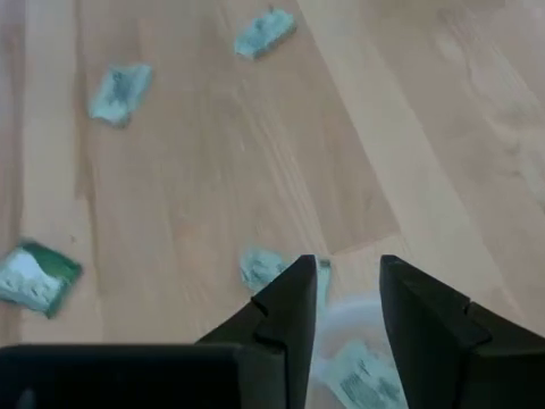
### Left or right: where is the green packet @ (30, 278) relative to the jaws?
Looks like left.

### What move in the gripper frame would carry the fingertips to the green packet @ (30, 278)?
The gripper should go 17.8 centimeters to the left, 6.0 centimeters down and 9.0 centimeters forward.

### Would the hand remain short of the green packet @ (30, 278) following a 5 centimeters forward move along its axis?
yes

